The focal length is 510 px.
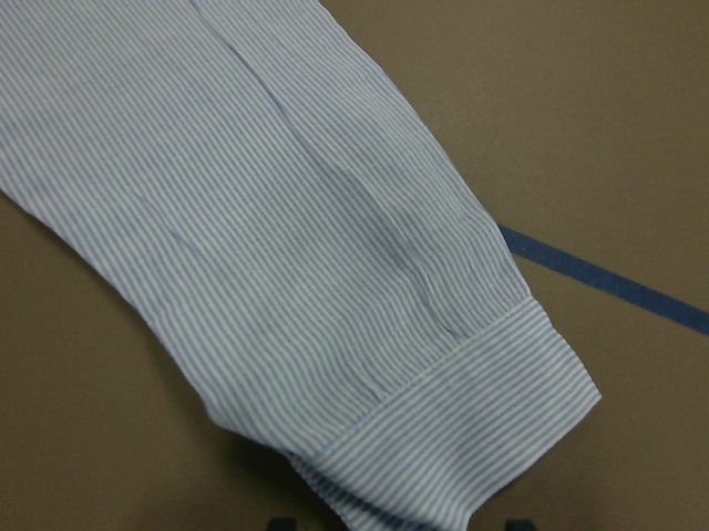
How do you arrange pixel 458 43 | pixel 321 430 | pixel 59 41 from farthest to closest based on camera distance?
pixel 458 43, pixel 59 41, pixel 321 430

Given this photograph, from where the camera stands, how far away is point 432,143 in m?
0.209

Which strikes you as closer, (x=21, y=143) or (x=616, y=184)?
(x=21, y=143)

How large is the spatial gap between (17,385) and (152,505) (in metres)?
0.056

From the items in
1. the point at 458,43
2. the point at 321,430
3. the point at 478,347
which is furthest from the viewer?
the point at 458,43

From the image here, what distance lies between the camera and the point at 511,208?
20.9cm

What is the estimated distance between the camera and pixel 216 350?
162 mm

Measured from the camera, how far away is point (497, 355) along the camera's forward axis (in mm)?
175

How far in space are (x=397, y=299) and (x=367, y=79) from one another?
0.099m

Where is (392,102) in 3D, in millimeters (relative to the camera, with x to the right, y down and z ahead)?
(15, -68, 215)

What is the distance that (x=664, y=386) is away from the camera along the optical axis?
7.41 inches

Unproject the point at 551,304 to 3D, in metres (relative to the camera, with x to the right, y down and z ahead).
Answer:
(0.074, 0.016, 0.194)

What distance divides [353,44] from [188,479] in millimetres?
184

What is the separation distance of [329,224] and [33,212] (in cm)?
10.1

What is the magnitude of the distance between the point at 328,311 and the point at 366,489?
0.186 feet

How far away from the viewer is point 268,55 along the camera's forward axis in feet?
0.704

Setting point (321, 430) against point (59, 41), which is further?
point (59, 41)

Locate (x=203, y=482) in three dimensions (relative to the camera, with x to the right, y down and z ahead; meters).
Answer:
(-0.046, 0.066, 0.153)

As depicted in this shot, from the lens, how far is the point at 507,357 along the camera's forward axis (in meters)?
0.175

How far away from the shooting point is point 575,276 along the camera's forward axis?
200 millimetres

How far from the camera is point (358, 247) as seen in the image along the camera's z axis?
0.185 meters

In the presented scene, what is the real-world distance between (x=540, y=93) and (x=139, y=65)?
175mm

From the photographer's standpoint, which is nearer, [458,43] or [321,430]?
[321,430]
